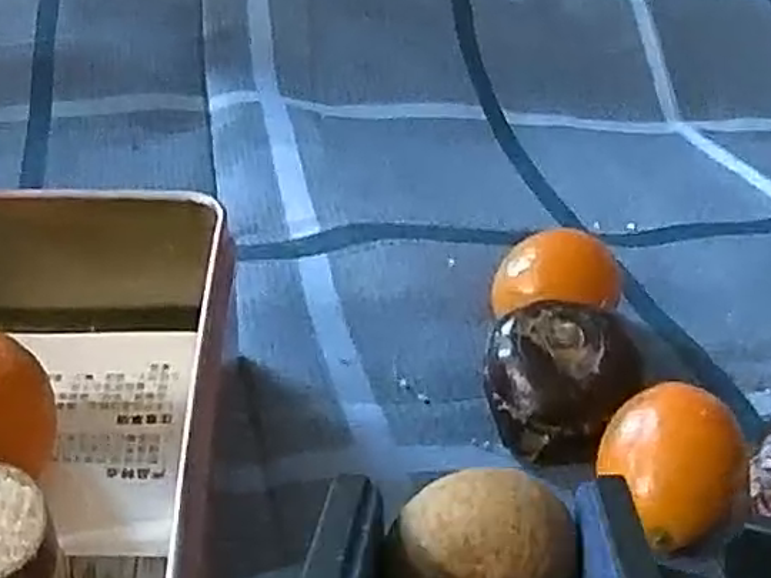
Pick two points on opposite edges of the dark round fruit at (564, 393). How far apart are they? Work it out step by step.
Real size ≈ 4.3 cm
Edges: (564, 301), (564, 461)
Apparent size = 461 - 301 = 160 px
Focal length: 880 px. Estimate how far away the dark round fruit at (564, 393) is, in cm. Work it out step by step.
Distance from the camera = focal length × real size / apparent size = 880 × 4.3 / 160 = 23.6 cm
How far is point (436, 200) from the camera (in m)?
0.333
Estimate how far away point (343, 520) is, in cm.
10.8
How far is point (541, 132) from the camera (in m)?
0.404
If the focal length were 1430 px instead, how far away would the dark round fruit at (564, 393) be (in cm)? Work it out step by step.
Distance from the camera = focal length × real size / apparent size = 1430 × 4.3 / 160 = 38.4 cm
